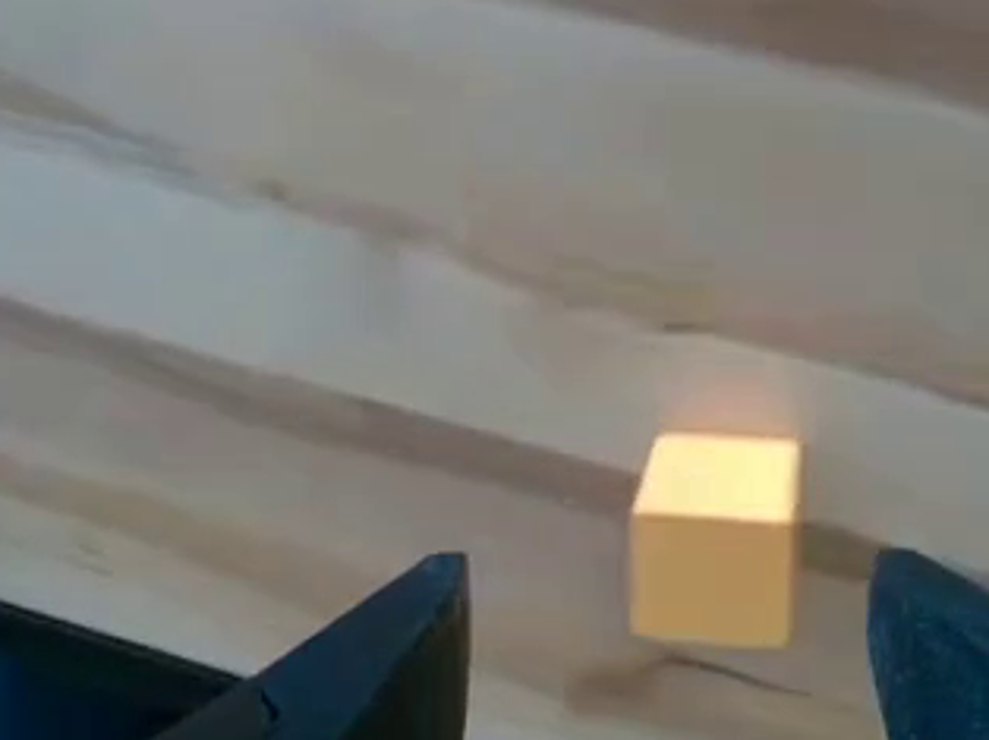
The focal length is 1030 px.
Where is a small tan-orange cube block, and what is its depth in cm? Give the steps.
Pixel: (722, 480)
Edges: (708, 642), (719, 434)
Apparent size = sqrt((719 - 708)**2 + (642 - 434)**2) = 208 px
Physical size ~ 4.1 cm
Depth = focal length * physical size / apparent size = 1030 * 4.1 / 208 = 20.3 cm
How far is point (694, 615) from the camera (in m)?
0.197
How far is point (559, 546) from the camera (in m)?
0.232
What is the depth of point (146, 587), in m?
0.265
